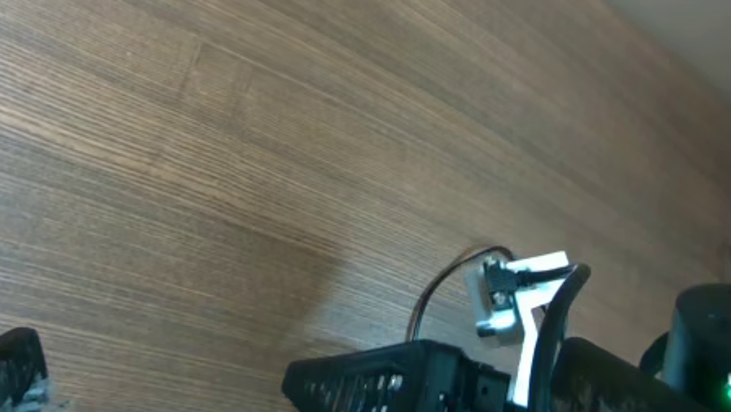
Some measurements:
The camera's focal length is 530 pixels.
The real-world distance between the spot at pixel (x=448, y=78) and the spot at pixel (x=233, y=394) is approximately 29.9 centimetres.
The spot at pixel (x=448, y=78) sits 45.0 centimetres from the camera.
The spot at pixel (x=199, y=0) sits 32.6 centimetres from the camera.
